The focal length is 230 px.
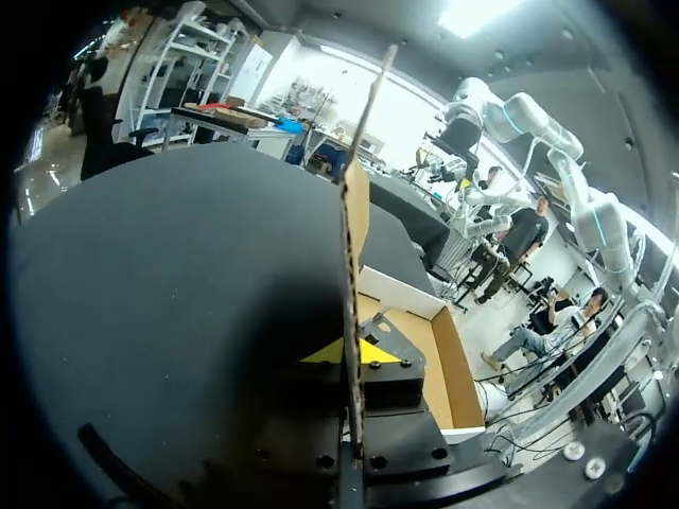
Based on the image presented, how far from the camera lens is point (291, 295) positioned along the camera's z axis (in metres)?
0.241

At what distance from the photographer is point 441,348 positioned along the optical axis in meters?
0.272

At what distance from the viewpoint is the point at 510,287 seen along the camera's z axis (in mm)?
3792

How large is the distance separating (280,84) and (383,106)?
2.147 metres

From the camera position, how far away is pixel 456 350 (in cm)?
25.0

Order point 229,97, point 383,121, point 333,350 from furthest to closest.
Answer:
point 383,121
point 229,97
point 333,350

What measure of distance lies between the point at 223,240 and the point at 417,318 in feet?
0.958

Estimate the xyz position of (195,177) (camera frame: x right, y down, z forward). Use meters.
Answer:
(-0.292, -0.161, 0.331)

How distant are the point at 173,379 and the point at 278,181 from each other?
0.479 m

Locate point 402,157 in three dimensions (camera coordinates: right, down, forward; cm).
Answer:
(107.0, -209.5, 404.6)

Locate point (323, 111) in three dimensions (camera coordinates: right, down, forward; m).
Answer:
(-0.516, -2.985, 3.700)

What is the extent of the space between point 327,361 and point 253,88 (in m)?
4.447

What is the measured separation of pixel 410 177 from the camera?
3688 millimetres

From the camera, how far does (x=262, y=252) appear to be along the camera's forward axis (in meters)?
0.272

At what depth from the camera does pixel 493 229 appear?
1.556 metres

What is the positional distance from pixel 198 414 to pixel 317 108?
480.2 centimetres

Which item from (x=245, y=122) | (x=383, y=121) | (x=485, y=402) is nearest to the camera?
(x=485, y=402)

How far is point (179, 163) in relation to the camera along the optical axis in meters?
0.341

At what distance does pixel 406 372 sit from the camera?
0.074 metres

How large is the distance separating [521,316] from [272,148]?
5.179 meters

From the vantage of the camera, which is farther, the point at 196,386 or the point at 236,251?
the point at 236,251

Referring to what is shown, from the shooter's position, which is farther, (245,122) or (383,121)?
(383,121)

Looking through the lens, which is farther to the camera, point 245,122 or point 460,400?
point 245,122
